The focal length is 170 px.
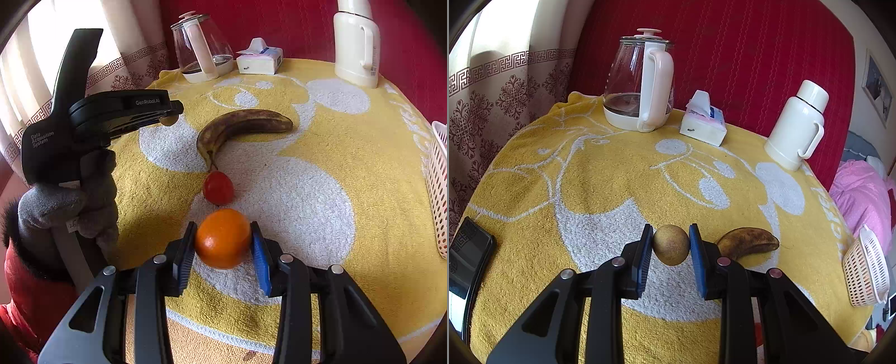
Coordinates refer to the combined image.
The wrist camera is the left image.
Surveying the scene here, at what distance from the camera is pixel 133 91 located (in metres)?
0.093

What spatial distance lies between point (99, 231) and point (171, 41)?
107.5 cm

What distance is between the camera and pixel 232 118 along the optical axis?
197 millimetres

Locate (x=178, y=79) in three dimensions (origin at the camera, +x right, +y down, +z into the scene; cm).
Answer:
(-13.0, -31.9, 44.7)

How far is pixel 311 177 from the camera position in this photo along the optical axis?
15.0 centimetres

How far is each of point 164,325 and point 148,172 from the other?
19.7cm

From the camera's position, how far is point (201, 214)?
0.154m

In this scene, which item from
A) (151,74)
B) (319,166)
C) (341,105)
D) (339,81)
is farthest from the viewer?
(151,74)

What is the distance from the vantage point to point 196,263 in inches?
4.80

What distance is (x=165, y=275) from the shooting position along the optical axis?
6.9 cm

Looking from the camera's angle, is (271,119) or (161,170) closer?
(271,119)

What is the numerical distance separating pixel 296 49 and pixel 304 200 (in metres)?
0.775

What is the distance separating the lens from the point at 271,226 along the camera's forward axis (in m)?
0.131

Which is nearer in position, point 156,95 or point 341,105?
point 156,95

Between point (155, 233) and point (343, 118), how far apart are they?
0.279 meters

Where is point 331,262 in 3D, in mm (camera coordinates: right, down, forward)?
(82, 59, 99)

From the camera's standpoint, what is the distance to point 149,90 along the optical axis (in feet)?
0.351
